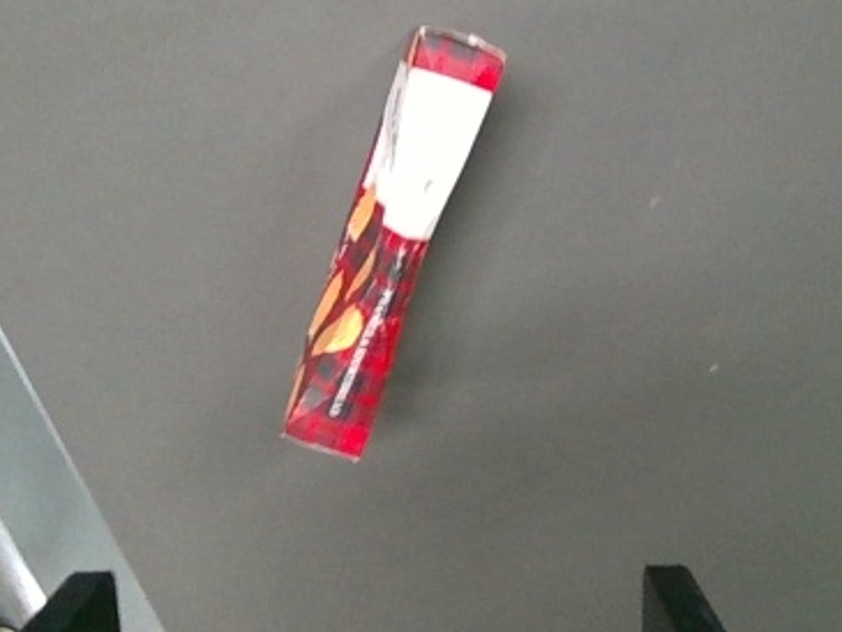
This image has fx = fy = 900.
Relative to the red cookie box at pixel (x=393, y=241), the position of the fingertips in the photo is lower.
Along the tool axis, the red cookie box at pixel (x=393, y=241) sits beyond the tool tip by 258 mm.
